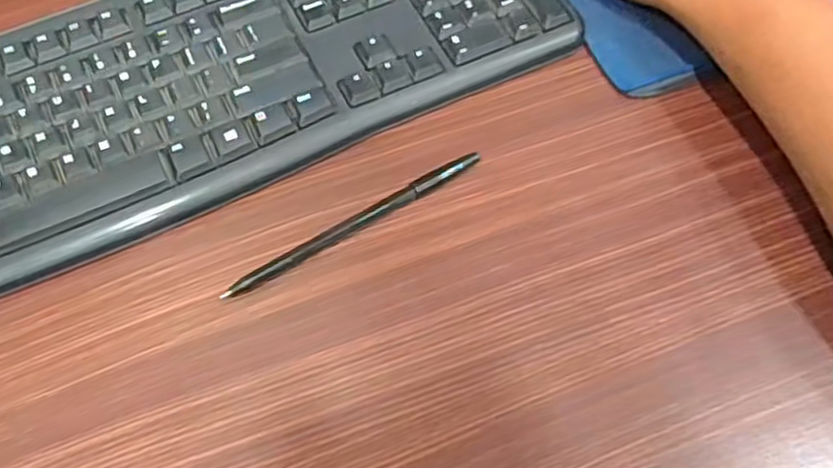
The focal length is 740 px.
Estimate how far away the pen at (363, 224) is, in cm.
37.6
